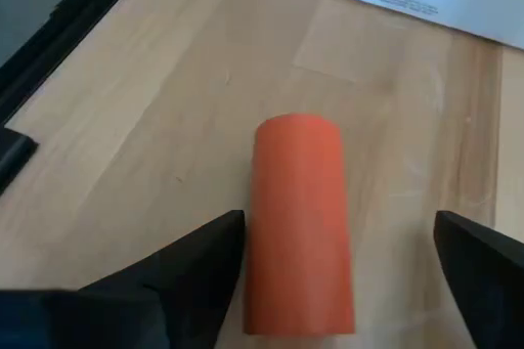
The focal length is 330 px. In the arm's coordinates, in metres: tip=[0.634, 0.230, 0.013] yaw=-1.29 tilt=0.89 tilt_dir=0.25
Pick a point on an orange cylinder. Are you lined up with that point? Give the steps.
Orange cylinder: at (297, 222)
Where the gripper would land, going straight down: (341, 223)
Gap right in the image ≈ -0.015 m
Gap up in the image ≈ -0.009 m
Image right, in the arm's axes = (cos(yaw), sin(yaw)) = (cos(-1.29), sin(-1.29)) = (0.277, -0.961)
Image up, in the arm's axes = (-sin(yaw), cos(yaw)) = (0.961, 0.277)
Move = gap right * image right + gap up * image up = -0.015 * (0.277, -0.961) + (-0.009) * (0.961, 0.277) = (-0.013, 0.012) m
Goal = tip + move = (0.634, 0.230) + (-0.013, 0.012) = (0.621, 0.242) m
Distance to move = sqrt((-0.013)^2 + 0.012^2) = 0.018 m
Lined up (within 0.02 m)? 0.018 < 0.02, so yes
